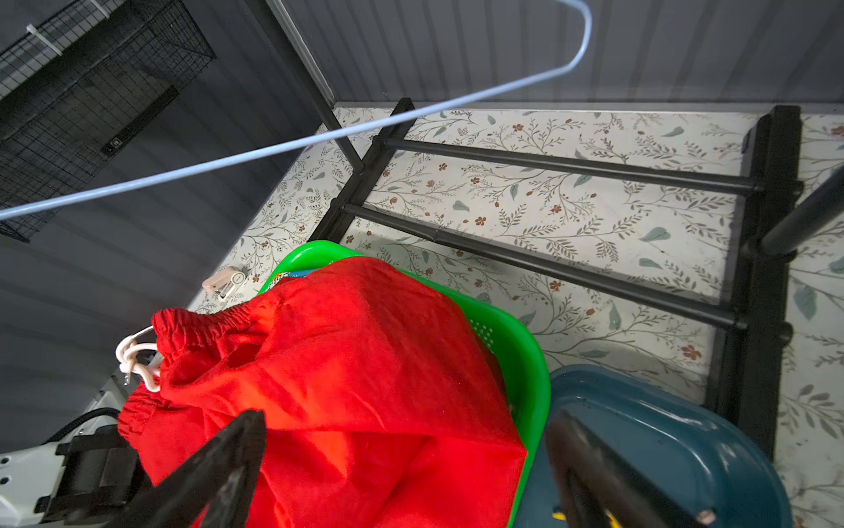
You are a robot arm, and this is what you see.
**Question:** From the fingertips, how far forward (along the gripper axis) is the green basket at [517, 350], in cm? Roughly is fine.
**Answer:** 15 cm.

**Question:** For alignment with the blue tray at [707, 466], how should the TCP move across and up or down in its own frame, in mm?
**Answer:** Aligning the claw with the blue tray at [707, 466] in the gripper's frame takes 254 mm to the right and 172 mm down.

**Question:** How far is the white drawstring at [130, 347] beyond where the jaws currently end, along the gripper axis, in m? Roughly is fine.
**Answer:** The white drawstring at [130, 347]: 0.12 m.

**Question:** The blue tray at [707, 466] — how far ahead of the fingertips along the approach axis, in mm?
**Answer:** The blue tray at [707, 466]: 92 mm.

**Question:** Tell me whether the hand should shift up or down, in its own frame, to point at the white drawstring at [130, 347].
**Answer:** It's down in the gripper's frame.

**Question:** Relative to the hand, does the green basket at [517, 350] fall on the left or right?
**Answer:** The answer is right.

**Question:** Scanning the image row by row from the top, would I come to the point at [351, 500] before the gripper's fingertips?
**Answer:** No.

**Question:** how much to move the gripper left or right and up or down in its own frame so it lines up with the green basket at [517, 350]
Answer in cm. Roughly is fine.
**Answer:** You'd move 10 cm to the right and 11 cm down.

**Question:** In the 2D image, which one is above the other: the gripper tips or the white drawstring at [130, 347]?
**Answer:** In the 2D image, the white drawstring at [130, 347] is above the gripper tips.

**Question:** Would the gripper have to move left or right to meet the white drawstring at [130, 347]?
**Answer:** I'm going with left.

